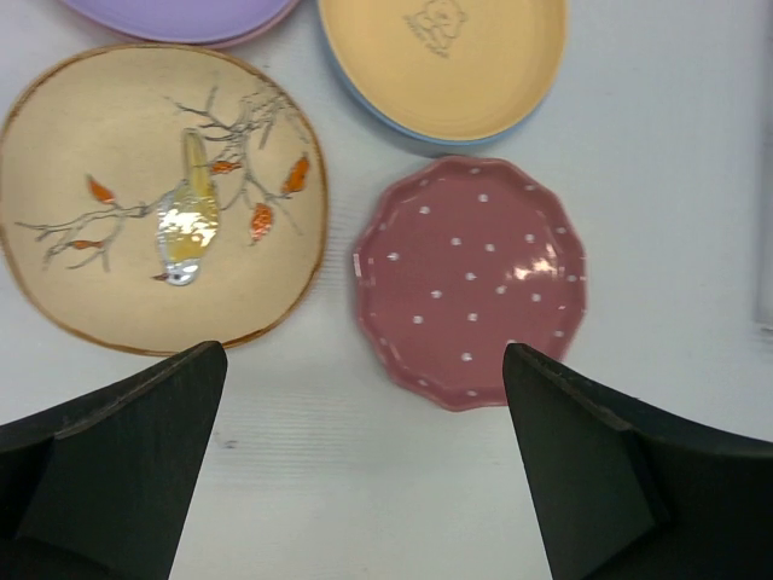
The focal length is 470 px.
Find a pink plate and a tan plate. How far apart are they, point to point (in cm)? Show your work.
Pink plate: at (471, 256), depth ≈ 37.3 cm
Tan plate: at (452, 69), depth ≈ 36.8 cm
Offset across the image ≈ 14.7 cm
Depth offset = 37.3 - 36.8 = 0.5 cm
Straight-line distance = √(offset across the image² + depth offset²) = √(14.7² + 0.5²) = 14.7 cm
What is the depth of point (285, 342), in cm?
34.3
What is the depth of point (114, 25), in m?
0.29
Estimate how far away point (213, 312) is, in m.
0.31
